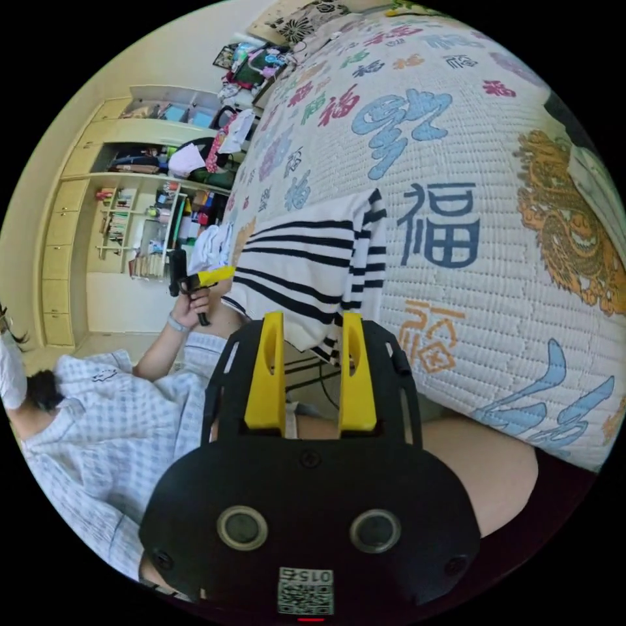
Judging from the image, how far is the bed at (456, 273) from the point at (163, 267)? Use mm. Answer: They're about 2564 mm apart.
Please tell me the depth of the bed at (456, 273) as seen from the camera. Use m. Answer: 0.126 m.
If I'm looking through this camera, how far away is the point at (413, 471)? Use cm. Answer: Roughly 3.9 cm from the viewpoint.
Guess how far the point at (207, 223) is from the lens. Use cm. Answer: The point at (207, 223) sits about 205.8 cm away.
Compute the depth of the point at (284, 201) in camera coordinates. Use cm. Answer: It's about 34.5 cm away.
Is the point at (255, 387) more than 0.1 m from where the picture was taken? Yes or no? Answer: no
